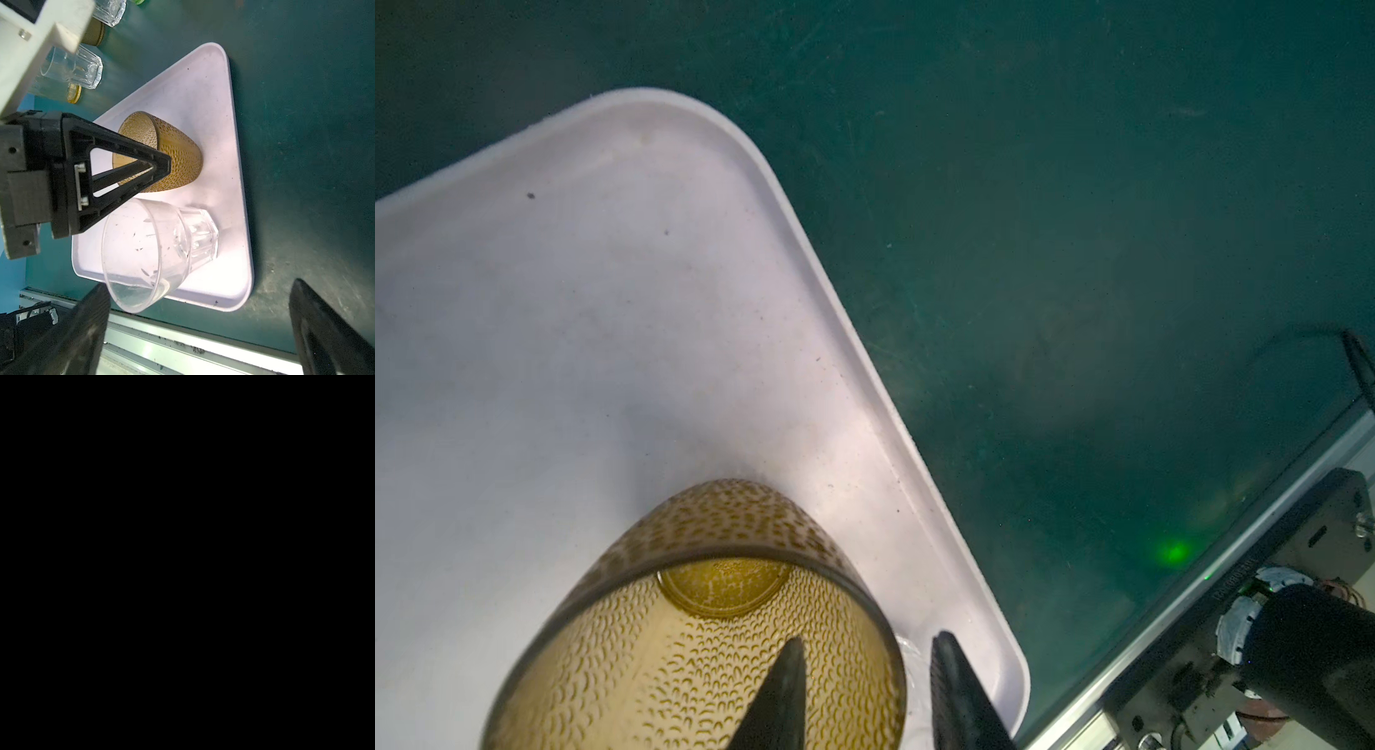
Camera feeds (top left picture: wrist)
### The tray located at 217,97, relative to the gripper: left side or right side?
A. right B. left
A

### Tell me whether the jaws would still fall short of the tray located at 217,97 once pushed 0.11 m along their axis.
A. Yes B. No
A

